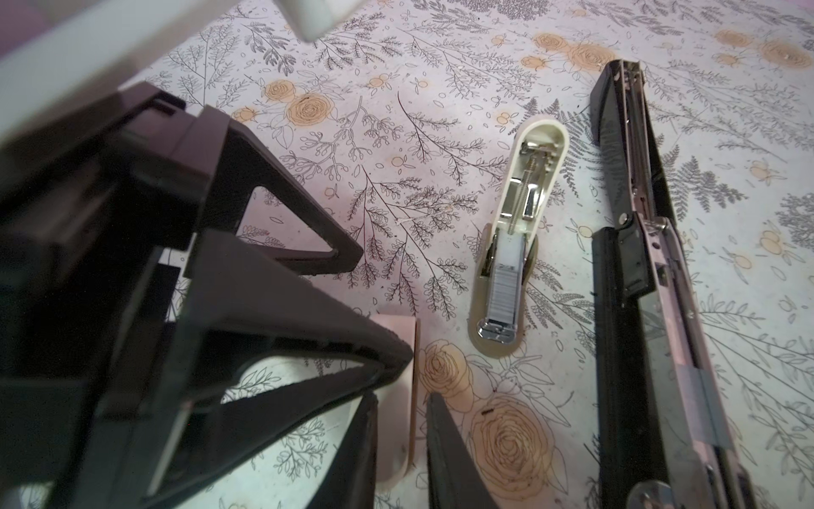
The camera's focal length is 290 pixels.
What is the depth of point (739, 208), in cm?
18.7
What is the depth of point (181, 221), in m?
0.067
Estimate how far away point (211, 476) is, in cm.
7.1
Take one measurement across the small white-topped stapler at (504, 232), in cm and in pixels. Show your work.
Physical span ≈ 2.7 cm
Edges: (485, 227), (536, 240)
Span in pixels = sqrt((536 - 485)^2 + (240 - 227)^2) = 53 px
